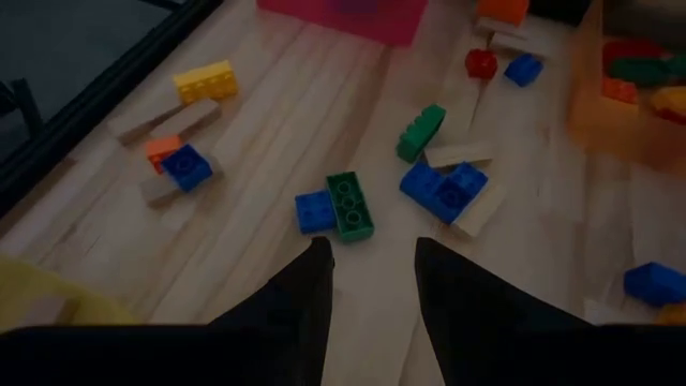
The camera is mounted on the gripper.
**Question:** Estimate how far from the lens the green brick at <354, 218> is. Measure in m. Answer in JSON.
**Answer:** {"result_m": 0.321}

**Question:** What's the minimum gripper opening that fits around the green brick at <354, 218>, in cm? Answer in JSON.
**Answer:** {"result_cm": 2.9}

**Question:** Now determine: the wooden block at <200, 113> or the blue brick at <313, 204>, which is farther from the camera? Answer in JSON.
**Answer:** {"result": "wooden block"}

